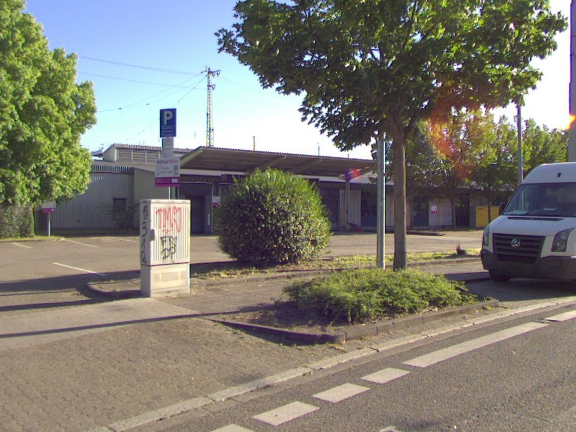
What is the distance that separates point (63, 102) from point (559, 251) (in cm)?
2545

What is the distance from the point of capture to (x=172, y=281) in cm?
859

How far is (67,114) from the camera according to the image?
31977 mm

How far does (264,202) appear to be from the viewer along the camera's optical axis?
11478mm

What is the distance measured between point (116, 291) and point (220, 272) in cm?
265

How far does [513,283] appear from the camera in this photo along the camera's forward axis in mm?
11348

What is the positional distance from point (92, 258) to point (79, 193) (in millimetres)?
22334

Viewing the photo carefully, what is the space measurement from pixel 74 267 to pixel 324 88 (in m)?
8.45

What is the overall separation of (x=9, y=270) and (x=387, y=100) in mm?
9845

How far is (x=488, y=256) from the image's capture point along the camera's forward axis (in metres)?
11.4

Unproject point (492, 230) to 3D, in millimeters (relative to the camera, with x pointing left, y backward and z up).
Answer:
(-4130, -11272, -279)

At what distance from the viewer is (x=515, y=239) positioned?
10842mm

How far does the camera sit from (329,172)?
4315 cm

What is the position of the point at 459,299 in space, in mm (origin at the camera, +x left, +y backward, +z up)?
(-2671, -8666, -1243)

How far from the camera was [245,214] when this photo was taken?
1149 cm

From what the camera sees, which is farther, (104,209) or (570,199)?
(104,209)

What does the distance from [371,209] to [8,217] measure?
28.3 meters

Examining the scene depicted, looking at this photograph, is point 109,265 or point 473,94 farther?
point 109,265

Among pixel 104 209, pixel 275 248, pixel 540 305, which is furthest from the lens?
pixel 104 209

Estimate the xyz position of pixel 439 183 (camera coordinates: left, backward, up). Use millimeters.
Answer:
(-11438, -41786, 2378)

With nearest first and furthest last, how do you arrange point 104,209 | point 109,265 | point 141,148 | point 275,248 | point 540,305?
point 540,305
point 275,248
point 109,265
point 104,209
point 141,148

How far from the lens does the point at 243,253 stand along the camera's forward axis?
12.0 meters

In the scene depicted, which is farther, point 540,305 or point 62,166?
point 62,166
